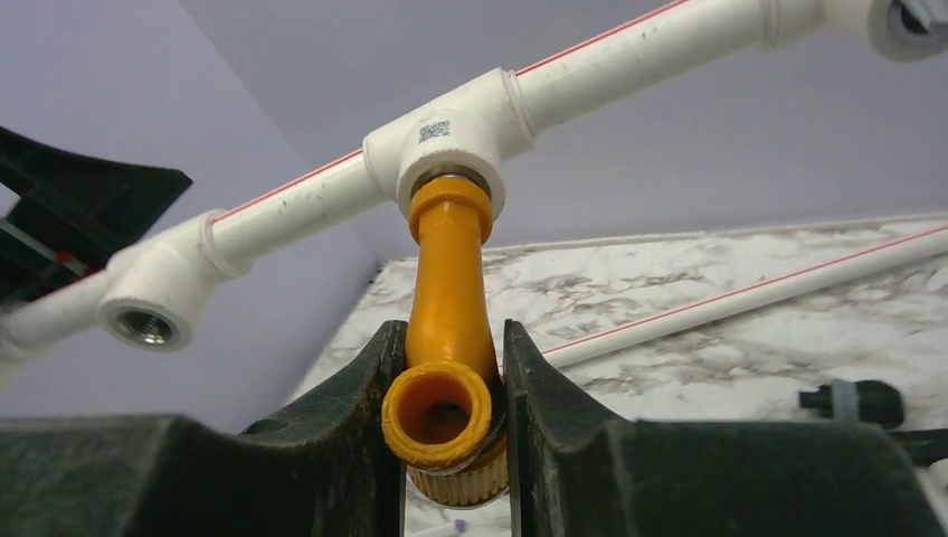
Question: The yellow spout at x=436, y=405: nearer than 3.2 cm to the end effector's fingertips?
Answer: no

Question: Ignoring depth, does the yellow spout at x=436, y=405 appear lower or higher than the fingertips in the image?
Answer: lower

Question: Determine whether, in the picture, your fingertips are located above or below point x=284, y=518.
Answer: above

